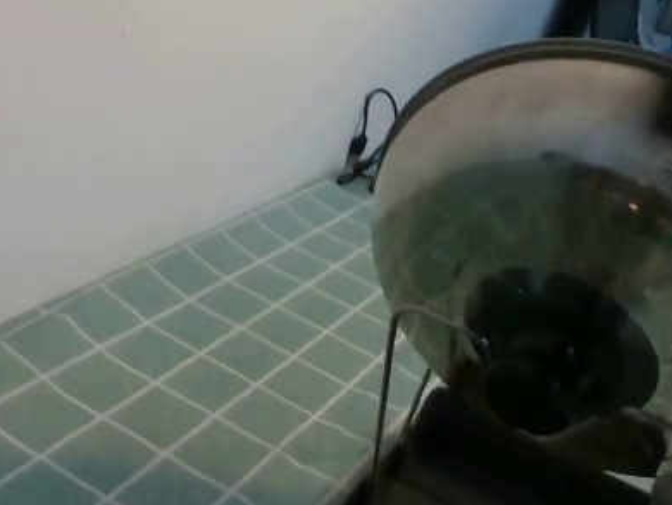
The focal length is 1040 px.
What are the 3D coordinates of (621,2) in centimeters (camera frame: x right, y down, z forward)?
(41.9, -36.8, 156.1)

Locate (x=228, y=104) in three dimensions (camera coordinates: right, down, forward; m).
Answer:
(-0.072, -0.099, 0.700)

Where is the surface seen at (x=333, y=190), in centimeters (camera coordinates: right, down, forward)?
(-0.3, -6.0, 100.7)

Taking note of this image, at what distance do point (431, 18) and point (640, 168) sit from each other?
2.062 ft

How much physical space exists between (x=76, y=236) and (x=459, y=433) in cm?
25.9

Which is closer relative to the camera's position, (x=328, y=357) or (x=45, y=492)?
(x=45, y=492)

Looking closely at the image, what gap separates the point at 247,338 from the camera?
704 millimetres

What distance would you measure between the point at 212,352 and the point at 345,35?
29.1 cm

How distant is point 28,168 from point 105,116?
0.060m

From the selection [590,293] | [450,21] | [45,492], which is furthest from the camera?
[450,21]

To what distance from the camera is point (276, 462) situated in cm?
58.7

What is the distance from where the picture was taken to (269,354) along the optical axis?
69.4cm

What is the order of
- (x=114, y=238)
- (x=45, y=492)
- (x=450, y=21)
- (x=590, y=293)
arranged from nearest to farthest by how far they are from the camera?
(x=590, y=293), (x=45, y=492), (x=114, y=238), (x=450, y=21)

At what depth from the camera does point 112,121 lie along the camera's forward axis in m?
0.589

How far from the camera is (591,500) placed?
23.59 inches

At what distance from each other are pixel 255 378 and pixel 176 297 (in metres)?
0.100

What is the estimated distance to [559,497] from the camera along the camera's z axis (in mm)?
608

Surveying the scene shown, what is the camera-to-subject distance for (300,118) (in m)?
0.819

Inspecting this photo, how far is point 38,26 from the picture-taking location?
496 millimetres

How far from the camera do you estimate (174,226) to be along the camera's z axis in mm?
715

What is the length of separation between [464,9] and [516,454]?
1.856 feet

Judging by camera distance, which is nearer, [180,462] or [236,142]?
[180,462]
